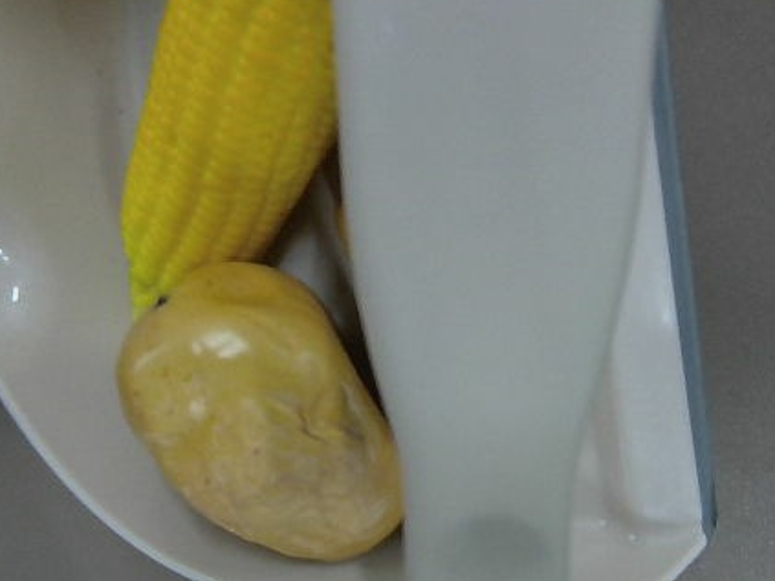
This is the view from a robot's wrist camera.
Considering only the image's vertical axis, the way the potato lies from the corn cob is down.
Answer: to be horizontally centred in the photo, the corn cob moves right.
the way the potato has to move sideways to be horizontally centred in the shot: right.
